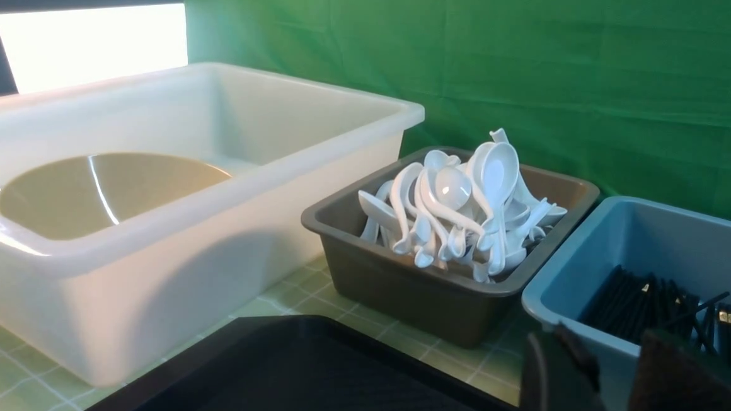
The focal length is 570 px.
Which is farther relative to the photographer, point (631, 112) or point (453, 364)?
point (631, 112)

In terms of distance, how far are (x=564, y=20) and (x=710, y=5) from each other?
13.7 cm

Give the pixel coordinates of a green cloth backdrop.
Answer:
(542, 61)

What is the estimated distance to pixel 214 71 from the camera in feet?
2.998

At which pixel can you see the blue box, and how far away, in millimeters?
[612, 364], 408 millimeters

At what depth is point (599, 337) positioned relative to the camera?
1.320 ft

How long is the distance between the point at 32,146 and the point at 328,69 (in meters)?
0.391

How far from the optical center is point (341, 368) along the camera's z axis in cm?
49.0

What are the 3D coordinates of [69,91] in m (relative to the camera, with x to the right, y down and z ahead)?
(-0.373, -0.144, 0.746)

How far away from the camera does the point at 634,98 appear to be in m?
0.585

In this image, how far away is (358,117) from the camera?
31.24 inches

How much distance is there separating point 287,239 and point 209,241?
0.112 m

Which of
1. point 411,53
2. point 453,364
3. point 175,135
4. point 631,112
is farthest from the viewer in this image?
point 175,135

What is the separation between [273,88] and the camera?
2.831ft

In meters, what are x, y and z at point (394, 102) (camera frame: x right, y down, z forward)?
(0.038, -0.135, 0.749)

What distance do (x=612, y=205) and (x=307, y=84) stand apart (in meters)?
0.452

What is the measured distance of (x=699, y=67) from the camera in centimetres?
53.9

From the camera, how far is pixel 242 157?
3.085ft

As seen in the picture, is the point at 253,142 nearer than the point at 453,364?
No
